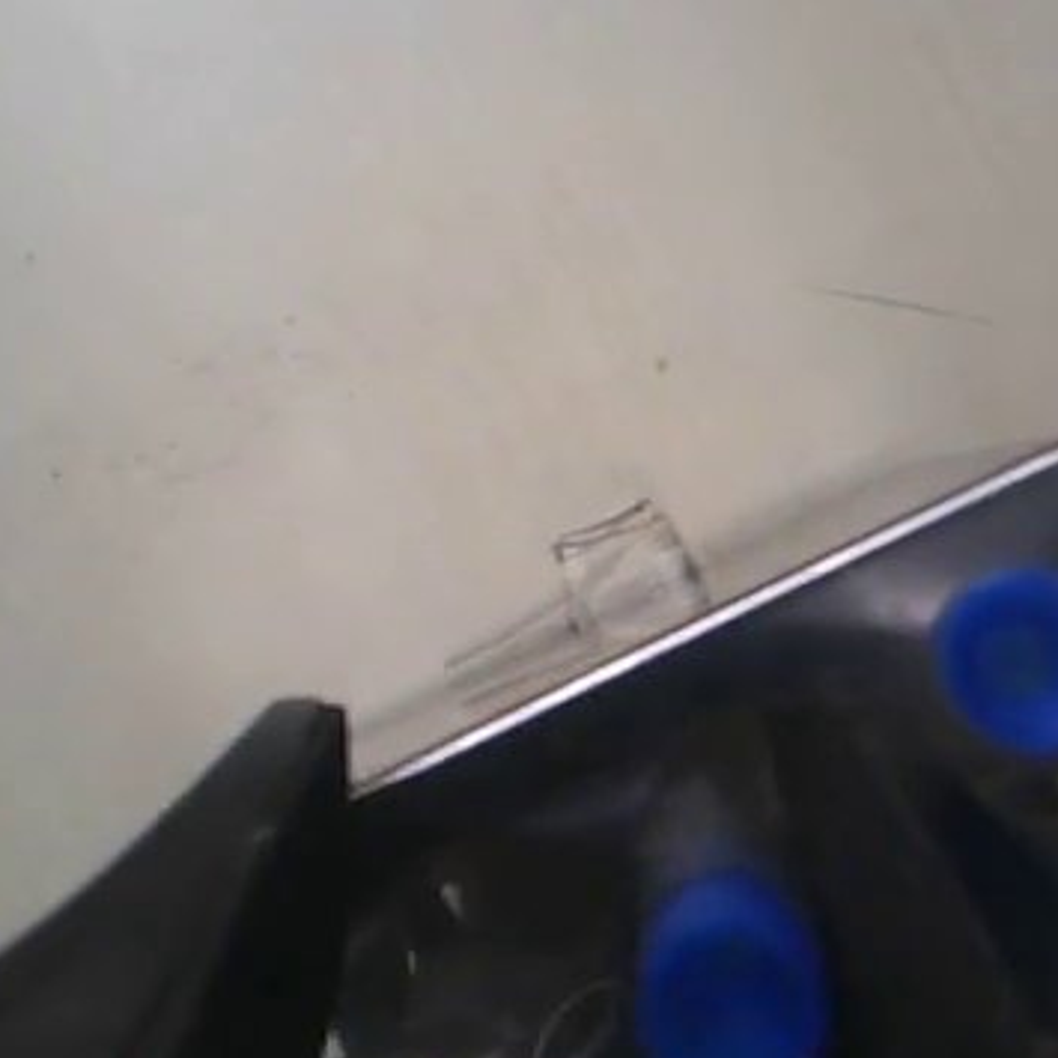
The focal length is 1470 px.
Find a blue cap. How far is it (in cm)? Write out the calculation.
Position in the image: (728, 1008)
Opposite edges: (639, 989), (824, 989)
Size in pixels = 824 - 639 = 185 px
Physical size ≈ 1.1 cm
Distance = focal length * physical size / size in pixels = 1470 * 1.1 / 185 = 8.7 cm
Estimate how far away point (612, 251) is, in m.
0.222
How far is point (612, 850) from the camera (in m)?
0.128
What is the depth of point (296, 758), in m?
0.102
